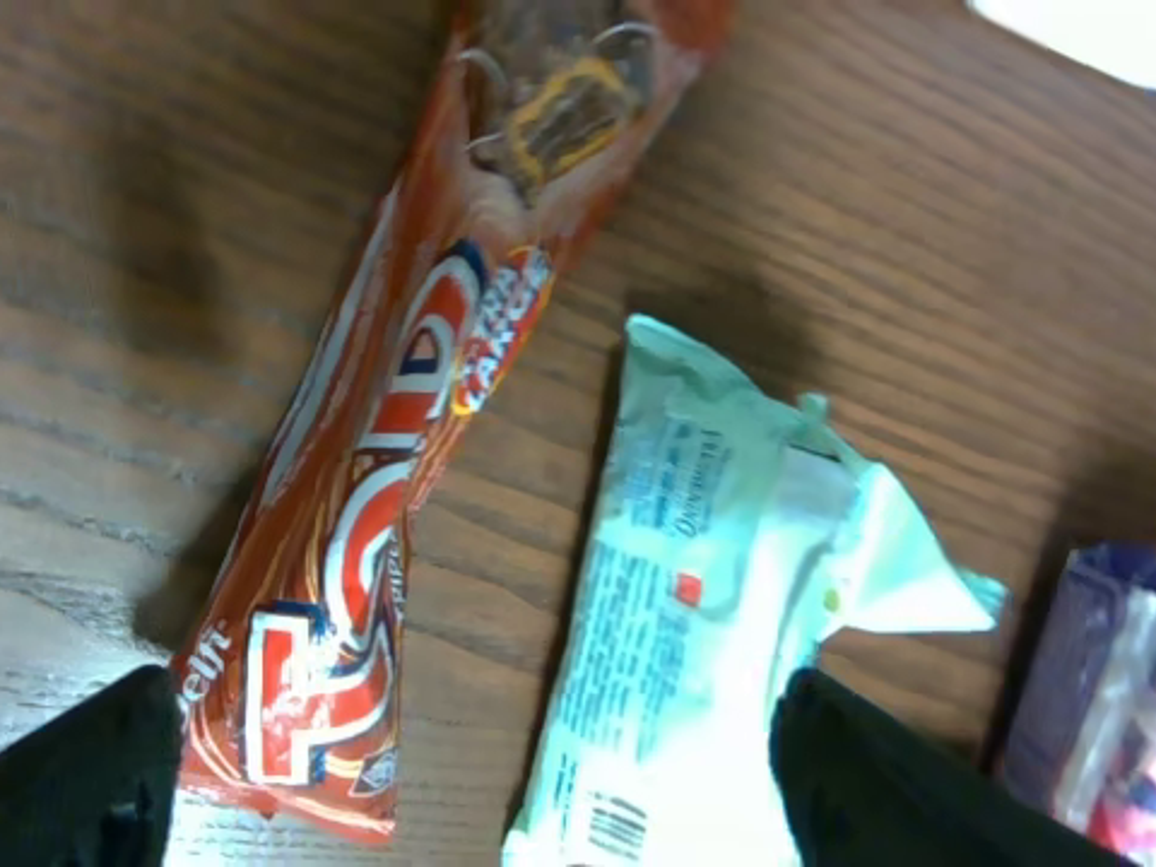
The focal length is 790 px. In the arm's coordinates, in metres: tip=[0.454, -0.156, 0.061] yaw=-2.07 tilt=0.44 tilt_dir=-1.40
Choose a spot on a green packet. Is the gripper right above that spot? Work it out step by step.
Green packet: at (762, 545)
Spot straight below the gripper: (396, 606)
Gap right in the picture ≈ 0.061 m
Gap up in the picture ≈ 0.008 m
Picture right, in the arm's axes = (cos(yaw), sin(yaw)) = (cos(-2.07), sin(-2.07)) = (-0.479, -0.878)
Picture up, in the arm's axes = (-sin(yaw), cos(yaw)) = (0.878, -0.479)
Move = gap right * picture right + gap up * picture up = 0.061 * (-0.479, -0.878) + 0.008 * (0.878, -0.479) = (-0.022, -0.057) m
Goal = tip + move = (0.454, -0.156) + (-0.022, -0.057) = (0.432, -0.213) m
Length of the move = sqrt((-0.022)^2 + (-0.057)^2) = 0.061 m
Lined up (within 0.02 m)? 0.061 >= 0.02, so no
